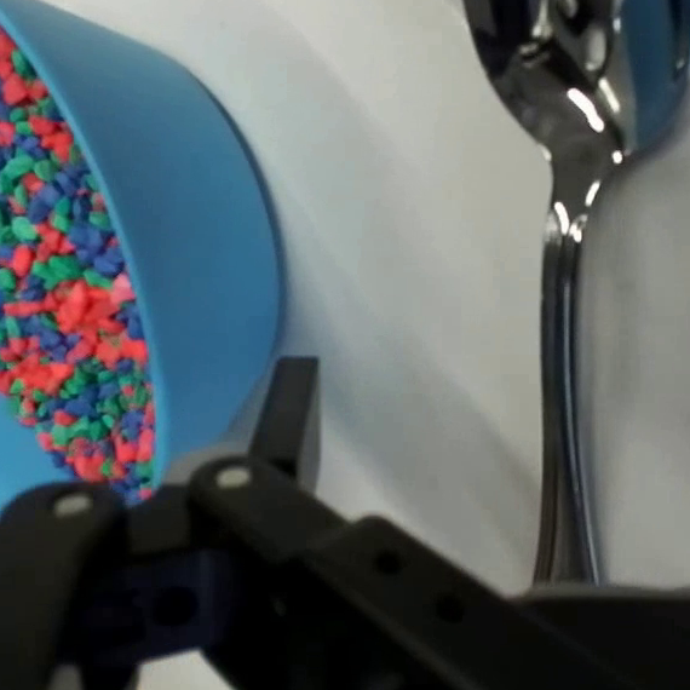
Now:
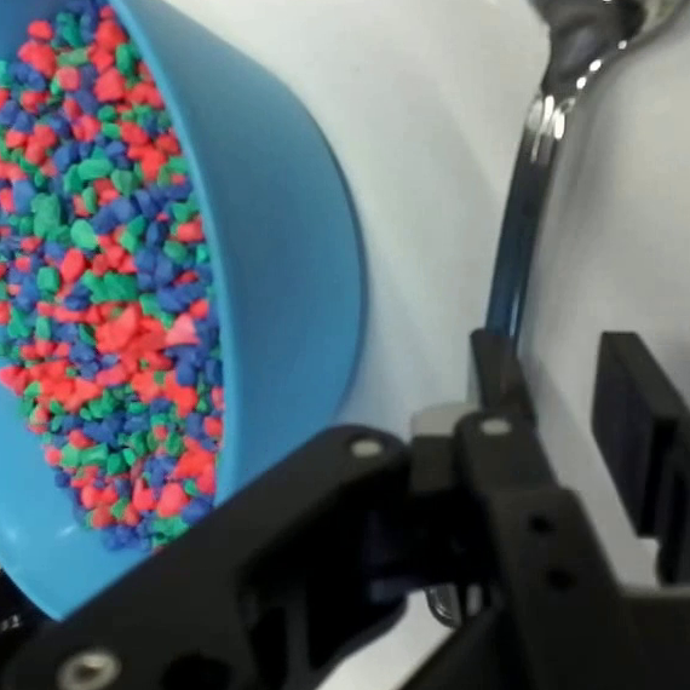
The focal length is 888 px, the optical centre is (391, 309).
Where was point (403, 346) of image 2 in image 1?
[318, 261]
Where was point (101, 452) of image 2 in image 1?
[83, 423]
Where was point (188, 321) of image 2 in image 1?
[124, 279]
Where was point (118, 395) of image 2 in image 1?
[87, 368]
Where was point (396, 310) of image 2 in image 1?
[305, 230]
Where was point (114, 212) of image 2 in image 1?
[43, 200]
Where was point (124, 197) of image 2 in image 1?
[47, 184]
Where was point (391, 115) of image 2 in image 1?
[260, 57]
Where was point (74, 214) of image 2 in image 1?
[12, 214]
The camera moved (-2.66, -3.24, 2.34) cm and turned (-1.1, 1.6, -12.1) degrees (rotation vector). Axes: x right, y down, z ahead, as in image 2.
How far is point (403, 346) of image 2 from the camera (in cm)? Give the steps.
In image 1: (318, 261)
Lens distortion: small
With the camera's turn undone = (318, 261) rotated by (1.1, -1.6, 12.1) degrees = (307, 227)
Disparity in y = 227 - 346 = -119 px
Pixels from centre = 227 - 309 = -82 px
Depth = (focal length · move down - pixels from centre · move ahead) / disparity = (888 · (-3.24) - (-82) · 2.34) / (-119) = (-2877.12 - (-191.88)) / (-119) = -2685.24 / (-119) = 22.6 cm
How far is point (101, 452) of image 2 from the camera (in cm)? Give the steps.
In image 1: (83, 423)
Lens distortion: small
With the camera's turn undone = (83, 423) rotated by (1.1, -1.6, 12.1) degrees = (40, 337)
Disparity in y = 337 - 452 = -115 px
Pixels from centre = 337 - 309 = 28 px
Depth = (focal length · move down - pixels from centre · move ahead) / disparity = (888 · (-3.24) - 28 · 2.34) / (-115) = (-2877.12 - 65.52) / (-115) = -2942.64 / (-115) = 25.6 cm
